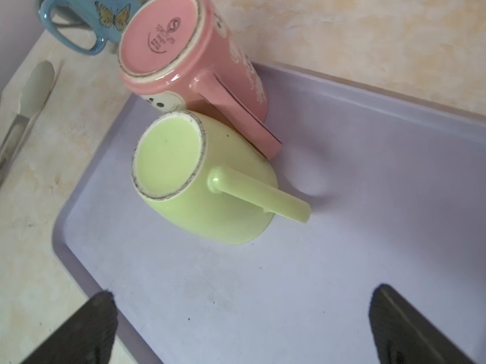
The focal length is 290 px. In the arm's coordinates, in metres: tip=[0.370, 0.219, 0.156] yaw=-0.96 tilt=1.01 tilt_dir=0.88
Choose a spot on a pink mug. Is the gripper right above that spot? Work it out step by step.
Pink mug: at (186, 66)
Where the gripper would land: (321, 306)
Error right in the picture ≈ -0.054 m
Error up in the picture ≈ 0.133 m
Picture right, in the arm's axes = (cos(yaw), sin(yaw)) = (cos(-0.96), sin(-0.96)) = (0.574, -0.819)
Picture up, in the arm's axes = (-sin(yaw), cos(yaw)) = (0.819, 0.574)
Move = error right * picture right + error up * picture up = -0.054 * (0.574, -0.819) + 0.133 * (0.819, 0.574) = (0.078, 0.121) m
Target = tip + move = (0.370, 0.219) + (0.078, 0.121) = (0.448, 0.340) m
Distance to move = sqrt(0.078^2 + 0.121^2) = 0.144 m
Lined up (within 0.02 m)? 0.144 >= 0.02, so no
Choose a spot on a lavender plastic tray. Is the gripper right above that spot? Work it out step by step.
Lavender plastic tray: at (243, 328)
Where the gripper would land: (321, 306)
Error right in the picture ≈ -0.061 m
Error up in the picture ≈ -0.014 m
Picture right, in the arm's axes = (cos(yaw), sin(yaw)) = (cos(-0.96), sin(-0.96)) = (0.574, -0.819)
Picture up, in the arm's axes = (-sin(yaw), cos(yaw)) = (0.819, 0.574)
Move = error right * picture right + error up * picture up = -0.061 * (0.574, -0.819) + (-0.014) * (0.819, 0.574) = (-0.046, 0.042) m
Target = tip + move = (0.370, 0.219) + (-0.046, 0.042) = (0.324, 0.261) m
Distance to move = sqrt((-0.046)^2 + 0.042^2) = 0.062 m
Lined up (within 0.02 m)? 0.062 >= 0.02, so no
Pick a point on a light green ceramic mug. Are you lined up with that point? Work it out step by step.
Light green ceramic mug: at (203, 176)
Where the gripper would land: (321, 306)
Error right in the picture ≈ -0.046 m
Error up in the picture ≈ 0.064 m
Picture right, in the arm's axes = (cos(yaw), sin(yaw)) = (cos(-0.96), sin(-0.96)) = (0.574, -0.819)
Picture up, in the arm's axes = (-sin(yaw), cos(yaw)) = (0.819, 0.574)
Move = error right * picture right + error up * picture up = -0.046 * (0.574, -0.819) + 0.064 * (0.819, 0.574) = (0.026, 0.074) m
Target = tip + move = (0.370, 0.219) + (0.026, 0.074) = (0.396, 0.293) m
Distance to move = sqrt(0.026^2 + 0.074^2) = 0.078 m
Lined up (within 0.02 m)? 0.078 >= 0.02, so no
